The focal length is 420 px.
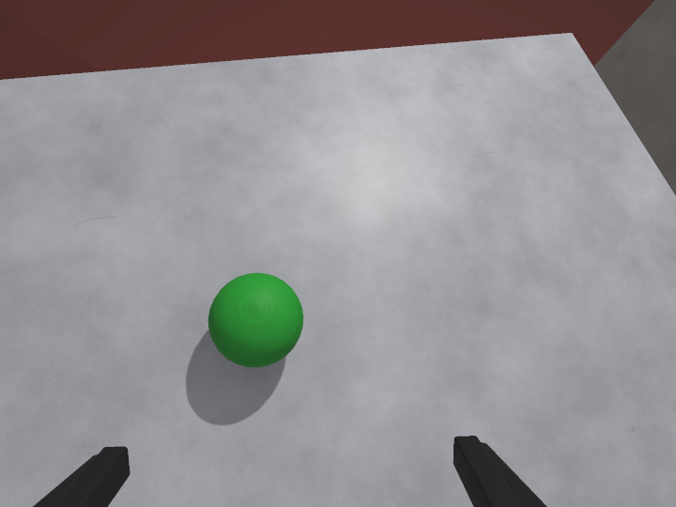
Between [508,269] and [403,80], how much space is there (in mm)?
200

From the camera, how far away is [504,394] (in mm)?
294

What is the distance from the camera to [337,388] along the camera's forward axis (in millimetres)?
276

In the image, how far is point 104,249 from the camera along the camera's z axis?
0.933 feet

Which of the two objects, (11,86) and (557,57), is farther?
(557,57)

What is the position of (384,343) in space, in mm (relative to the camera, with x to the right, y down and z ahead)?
(33, 63, 293)

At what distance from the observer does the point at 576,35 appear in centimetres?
177.0

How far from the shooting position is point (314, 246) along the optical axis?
31.2 centimetres

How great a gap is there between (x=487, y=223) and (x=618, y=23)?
2.120 meters

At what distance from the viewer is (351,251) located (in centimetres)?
31.6

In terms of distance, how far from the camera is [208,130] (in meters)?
0.335

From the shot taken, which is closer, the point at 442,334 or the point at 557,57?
the point at 442,334

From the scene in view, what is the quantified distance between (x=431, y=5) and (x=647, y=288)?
1.682 meters

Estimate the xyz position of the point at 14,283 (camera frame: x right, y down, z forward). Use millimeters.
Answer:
(-206, 19, 266)

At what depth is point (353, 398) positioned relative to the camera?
10.85 inches

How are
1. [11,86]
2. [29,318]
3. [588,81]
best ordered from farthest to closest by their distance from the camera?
[588,81] > [11,86] > [29,318]

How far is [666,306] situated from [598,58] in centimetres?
181.8
